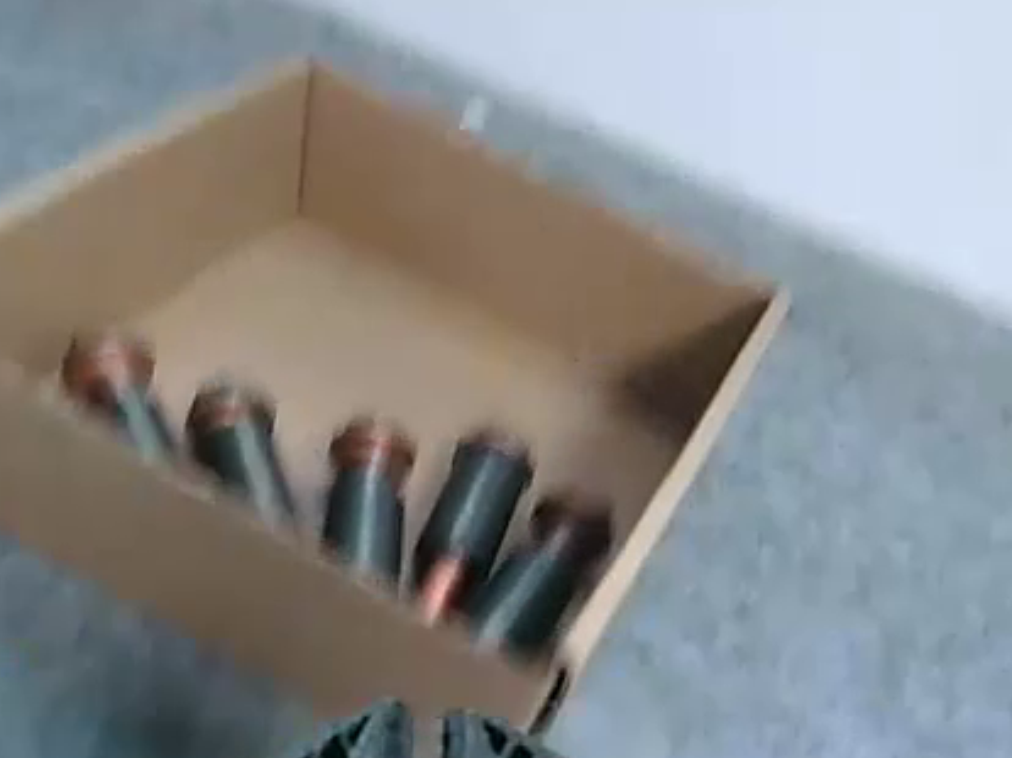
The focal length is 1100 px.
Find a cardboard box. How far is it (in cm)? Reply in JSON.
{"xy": [309, 240], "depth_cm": 33.3}
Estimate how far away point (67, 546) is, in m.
0.222
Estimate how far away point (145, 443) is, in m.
0.240
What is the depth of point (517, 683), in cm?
18.8
